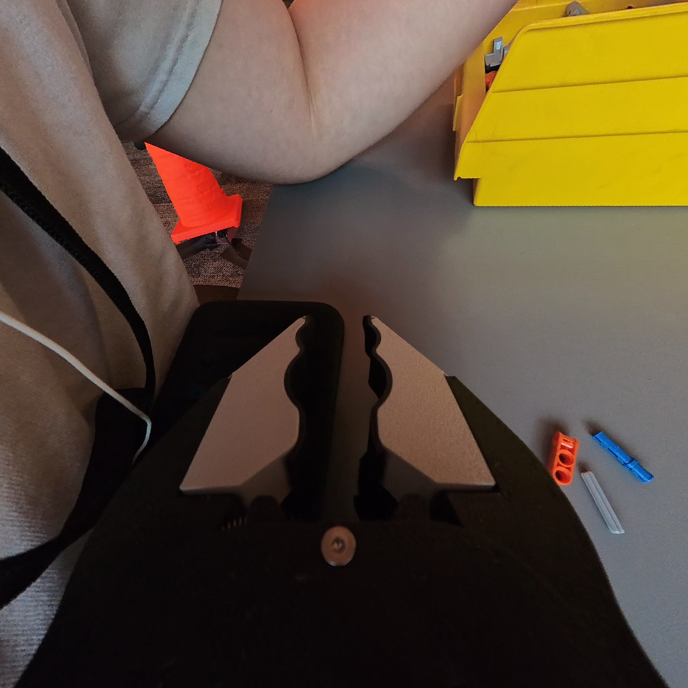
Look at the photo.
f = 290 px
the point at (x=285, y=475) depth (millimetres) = 70
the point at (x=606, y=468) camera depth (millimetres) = 133
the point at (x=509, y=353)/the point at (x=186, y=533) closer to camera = point at (x=186, y=533)
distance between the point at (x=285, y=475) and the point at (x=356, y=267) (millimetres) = 166
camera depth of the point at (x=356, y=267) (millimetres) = 210
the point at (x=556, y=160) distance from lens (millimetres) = 178
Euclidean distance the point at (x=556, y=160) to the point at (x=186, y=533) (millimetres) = 250
